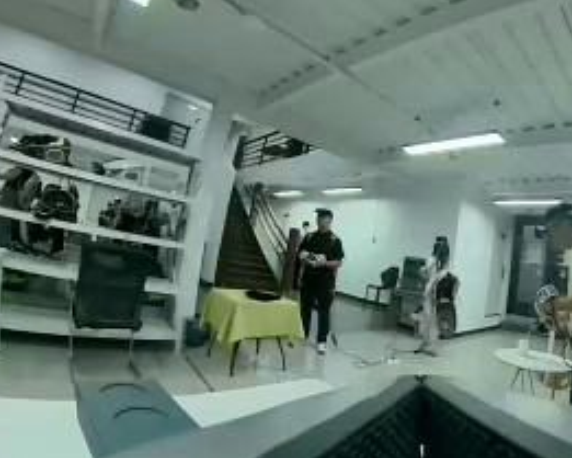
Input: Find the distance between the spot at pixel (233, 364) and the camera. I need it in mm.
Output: 2893mm
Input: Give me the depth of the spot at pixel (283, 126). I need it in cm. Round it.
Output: 429cm
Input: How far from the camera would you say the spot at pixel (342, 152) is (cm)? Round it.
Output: 477cm
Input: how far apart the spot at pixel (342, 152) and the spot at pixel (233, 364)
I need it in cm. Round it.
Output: 322cm
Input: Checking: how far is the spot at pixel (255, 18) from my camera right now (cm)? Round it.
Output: 218cm
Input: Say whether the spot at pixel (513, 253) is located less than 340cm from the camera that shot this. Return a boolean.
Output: false
